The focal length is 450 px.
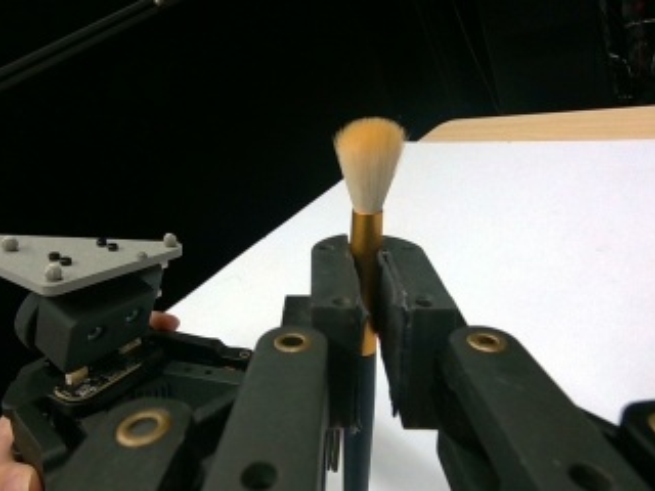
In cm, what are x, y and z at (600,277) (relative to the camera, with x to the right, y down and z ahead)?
(17.2, 2.0, 27.9)

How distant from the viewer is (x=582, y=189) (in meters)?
0.361

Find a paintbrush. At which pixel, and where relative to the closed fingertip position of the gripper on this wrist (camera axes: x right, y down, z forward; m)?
(367, 154), offset (0.000, -0.025, -0.024)

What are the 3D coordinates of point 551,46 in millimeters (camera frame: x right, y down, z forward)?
(718, -640, 1420)

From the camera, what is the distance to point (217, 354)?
211 mm

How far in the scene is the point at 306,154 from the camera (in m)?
1.492

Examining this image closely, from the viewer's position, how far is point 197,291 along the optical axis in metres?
0.543

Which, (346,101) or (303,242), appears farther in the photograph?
(346,101)

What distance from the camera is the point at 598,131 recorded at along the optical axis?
1.507 feet

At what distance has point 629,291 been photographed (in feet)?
0.852

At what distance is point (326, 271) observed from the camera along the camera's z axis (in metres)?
0.090

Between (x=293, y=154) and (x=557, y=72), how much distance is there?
2.976ft

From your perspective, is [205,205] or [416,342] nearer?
[416,342]

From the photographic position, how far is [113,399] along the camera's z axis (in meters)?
0.184

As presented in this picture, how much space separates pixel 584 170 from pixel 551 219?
0.071 m

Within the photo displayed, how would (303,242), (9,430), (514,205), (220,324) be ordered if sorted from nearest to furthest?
(9,430)
(514,205)
(220,324)
(303,242)

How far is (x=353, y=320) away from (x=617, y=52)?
6.233 feet

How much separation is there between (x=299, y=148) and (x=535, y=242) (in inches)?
47.66
